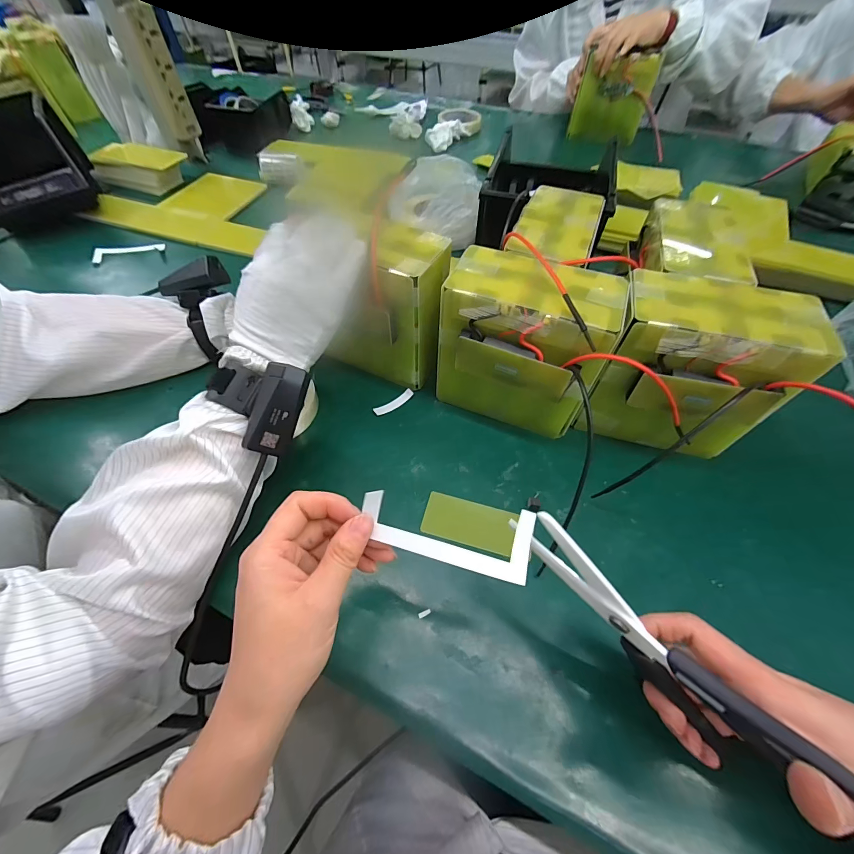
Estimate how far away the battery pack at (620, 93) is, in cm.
75.0
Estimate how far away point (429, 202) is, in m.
0.534
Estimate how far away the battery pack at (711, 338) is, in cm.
32.9
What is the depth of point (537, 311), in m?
0.299
